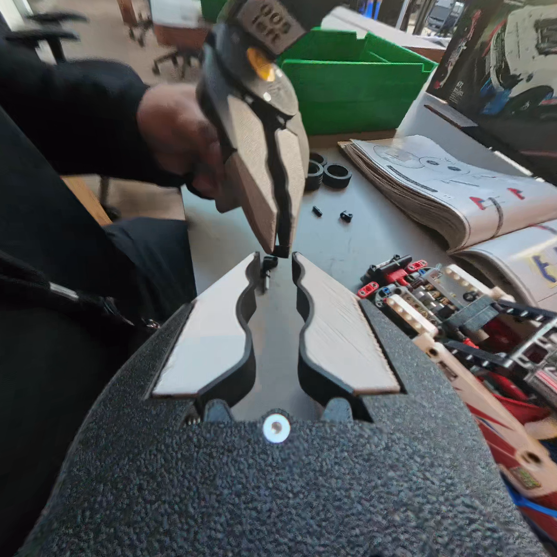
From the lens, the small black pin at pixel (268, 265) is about 23.4 centimeters away.
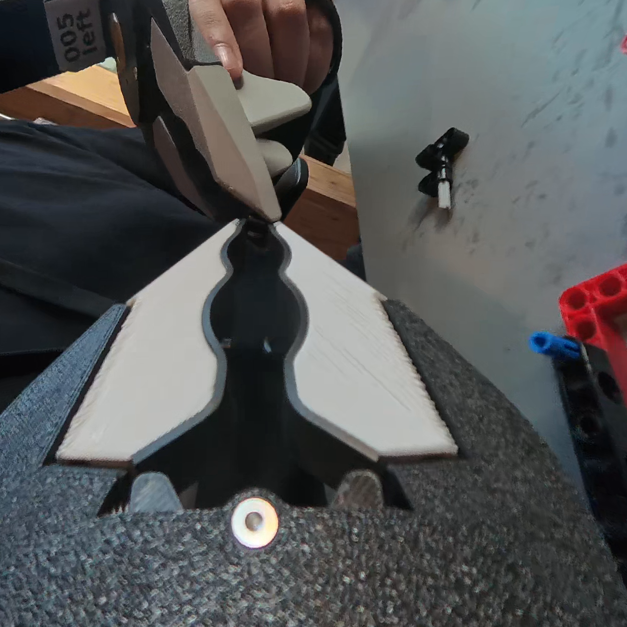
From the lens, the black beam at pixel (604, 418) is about 9.2 centimeters away.
